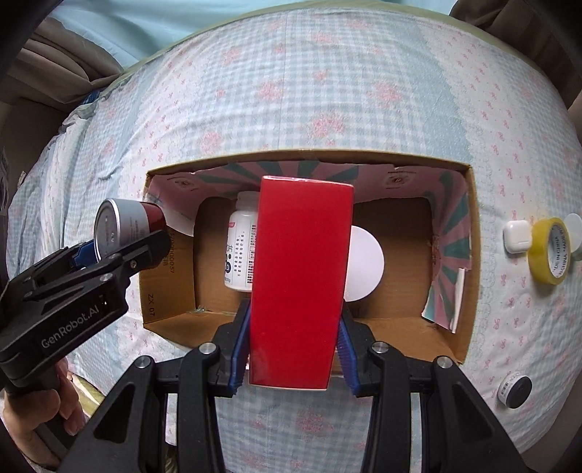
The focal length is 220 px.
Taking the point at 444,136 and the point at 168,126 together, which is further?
the point at 168,126

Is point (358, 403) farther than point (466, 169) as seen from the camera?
Yes

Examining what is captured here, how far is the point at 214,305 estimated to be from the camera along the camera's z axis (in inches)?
10.91

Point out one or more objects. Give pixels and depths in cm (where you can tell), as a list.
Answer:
- white-lidded jar [366, 264]: 18.8 cm
- tall red carton [300, 280]: 9.2 cm
- can [126, 227]: 12.2 cm
- white pill bottle [242, 244]: 22.4 cm
- white earbud case [517, 237]
- small white jar [575, 233]

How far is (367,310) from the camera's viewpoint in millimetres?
234

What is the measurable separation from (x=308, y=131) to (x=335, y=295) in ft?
0.775

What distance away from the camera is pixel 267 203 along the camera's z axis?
92 millimetres

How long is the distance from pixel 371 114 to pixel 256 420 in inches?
17.99

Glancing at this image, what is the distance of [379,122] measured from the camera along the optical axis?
234 mm

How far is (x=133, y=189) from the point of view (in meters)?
0.331

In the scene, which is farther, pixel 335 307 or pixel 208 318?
pixel 208 318

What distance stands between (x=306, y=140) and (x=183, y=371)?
270 millimetres

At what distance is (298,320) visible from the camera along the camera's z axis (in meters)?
0.093

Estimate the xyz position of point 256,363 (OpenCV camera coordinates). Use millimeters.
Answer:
(-17, 54, 96)

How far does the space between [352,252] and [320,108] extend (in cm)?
20.0

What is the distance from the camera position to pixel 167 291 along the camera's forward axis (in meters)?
0.231

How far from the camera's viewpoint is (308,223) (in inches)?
3.58

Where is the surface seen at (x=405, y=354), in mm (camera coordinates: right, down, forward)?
(95, 87, 154)
